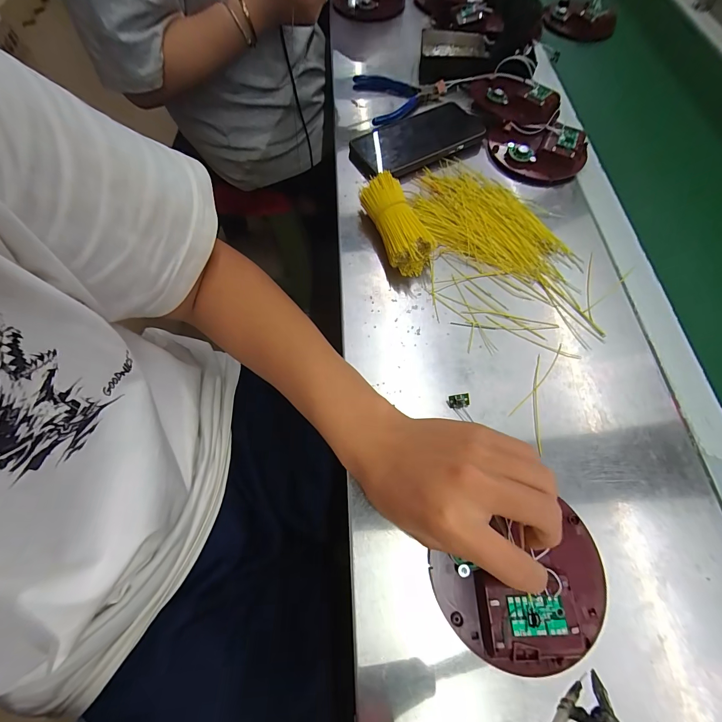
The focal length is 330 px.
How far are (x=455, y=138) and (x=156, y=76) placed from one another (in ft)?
1.370

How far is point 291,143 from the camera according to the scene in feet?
2.190

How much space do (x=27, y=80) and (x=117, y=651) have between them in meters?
0.430

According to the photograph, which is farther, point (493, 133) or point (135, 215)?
point (493, 133)

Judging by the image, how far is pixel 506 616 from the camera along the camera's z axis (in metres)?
0.214

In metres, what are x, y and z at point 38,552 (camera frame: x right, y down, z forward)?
(-0.190, 0.113, 0.197)

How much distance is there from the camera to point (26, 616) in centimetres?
21.9

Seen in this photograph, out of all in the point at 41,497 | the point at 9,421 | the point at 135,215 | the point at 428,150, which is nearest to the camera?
the point at 9,421

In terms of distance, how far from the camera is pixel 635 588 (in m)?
0.240

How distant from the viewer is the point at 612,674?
8.64 inches

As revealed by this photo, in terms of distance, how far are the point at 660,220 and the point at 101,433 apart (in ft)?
3.129

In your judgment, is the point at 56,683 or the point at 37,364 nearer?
the point at 37,364

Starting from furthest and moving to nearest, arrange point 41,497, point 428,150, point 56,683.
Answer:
point 428,150, point 56,683, point 41,497

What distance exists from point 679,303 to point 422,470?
89.0cm

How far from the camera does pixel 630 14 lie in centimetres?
51.4

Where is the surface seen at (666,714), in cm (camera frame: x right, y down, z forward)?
(19.8, 22.9, 21.4)

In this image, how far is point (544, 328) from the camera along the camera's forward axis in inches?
12.81

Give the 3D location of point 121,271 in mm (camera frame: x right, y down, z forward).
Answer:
(-162, -61, 225)

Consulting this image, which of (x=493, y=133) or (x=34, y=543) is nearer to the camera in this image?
(x=34, y=543)

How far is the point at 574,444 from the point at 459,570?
0.475ft

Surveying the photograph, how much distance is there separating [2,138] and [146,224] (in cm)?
7.4

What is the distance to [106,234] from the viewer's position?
208mm

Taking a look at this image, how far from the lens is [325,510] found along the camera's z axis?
0.400 m
